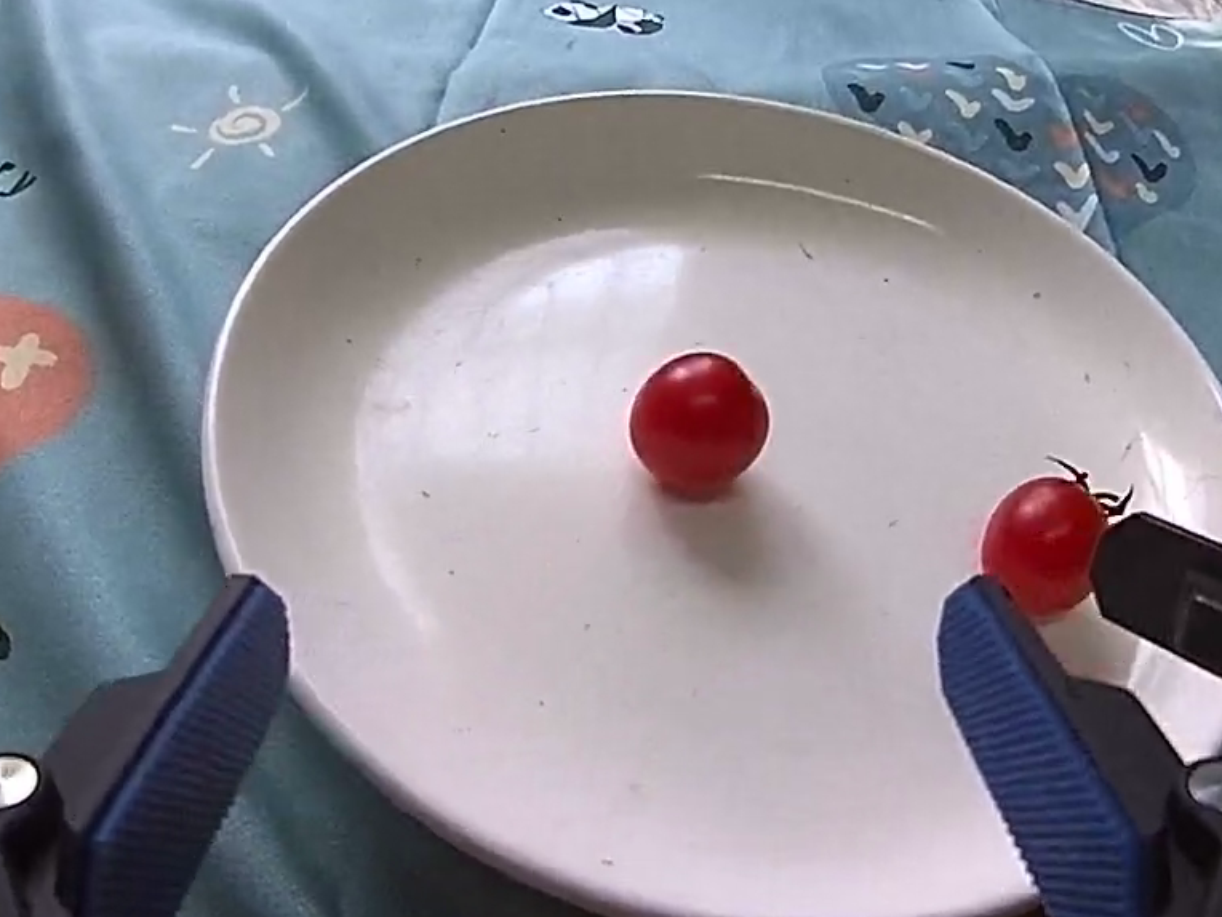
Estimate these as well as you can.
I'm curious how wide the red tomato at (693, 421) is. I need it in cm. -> 3.0 centimeters
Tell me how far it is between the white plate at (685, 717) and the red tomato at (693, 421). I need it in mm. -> 64 millimeters
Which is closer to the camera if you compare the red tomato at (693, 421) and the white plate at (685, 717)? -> The white plate
